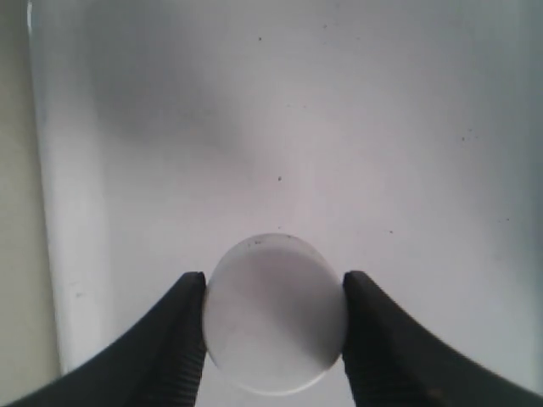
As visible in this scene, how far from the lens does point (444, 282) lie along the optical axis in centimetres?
15.6

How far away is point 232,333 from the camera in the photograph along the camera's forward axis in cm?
8.4

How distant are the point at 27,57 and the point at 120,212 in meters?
0.07

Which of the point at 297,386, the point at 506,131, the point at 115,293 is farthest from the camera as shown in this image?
the point at 115,293

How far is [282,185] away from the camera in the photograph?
6.36 inches

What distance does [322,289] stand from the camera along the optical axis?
0.337 feet

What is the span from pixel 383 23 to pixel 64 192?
5.53 inches

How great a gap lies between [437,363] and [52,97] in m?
0.17

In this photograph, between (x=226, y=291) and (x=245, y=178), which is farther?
(x=245, y=178)

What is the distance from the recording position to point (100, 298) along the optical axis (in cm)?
17.3

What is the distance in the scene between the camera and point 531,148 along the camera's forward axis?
14.9 cm

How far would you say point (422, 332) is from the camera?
8.3 cm

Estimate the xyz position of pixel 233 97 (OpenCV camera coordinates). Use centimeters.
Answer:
(-1.4, -3.5, 16.2)

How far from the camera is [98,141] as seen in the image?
17.0cm

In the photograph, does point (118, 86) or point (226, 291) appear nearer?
point (226, 291)

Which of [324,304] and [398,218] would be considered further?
[398,218]

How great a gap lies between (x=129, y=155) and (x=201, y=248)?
47 mm

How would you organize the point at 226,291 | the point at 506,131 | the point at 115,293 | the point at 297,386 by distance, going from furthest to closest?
the point at 115,293, the point at 506,131, the point at 226,291, the point at 297,386

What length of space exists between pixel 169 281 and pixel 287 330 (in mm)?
96

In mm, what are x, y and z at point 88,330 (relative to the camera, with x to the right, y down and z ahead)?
(-75, 59, 174)

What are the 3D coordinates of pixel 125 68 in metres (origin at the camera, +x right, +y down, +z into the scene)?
(-0.058, -0.047, 0.167)

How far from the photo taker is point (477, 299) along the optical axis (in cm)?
15.4

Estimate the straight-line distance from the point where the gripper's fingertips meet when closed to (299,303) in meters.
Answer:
0.02

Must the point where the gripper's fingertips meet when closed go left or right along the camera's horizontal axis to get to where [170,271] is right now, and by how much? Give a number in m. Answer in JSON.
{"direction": "left", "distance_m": 0.042}

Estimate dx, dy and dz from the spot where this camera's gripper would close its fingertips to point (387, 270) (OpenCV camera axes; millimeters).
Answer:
(43, -2, 38)

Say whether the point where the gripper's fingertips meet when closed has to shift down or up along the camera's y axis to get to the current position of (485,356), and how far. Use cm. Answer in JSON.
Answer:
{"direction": "down", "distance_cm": 2.9}

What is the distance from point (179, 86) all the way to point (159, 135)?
21 millimetres
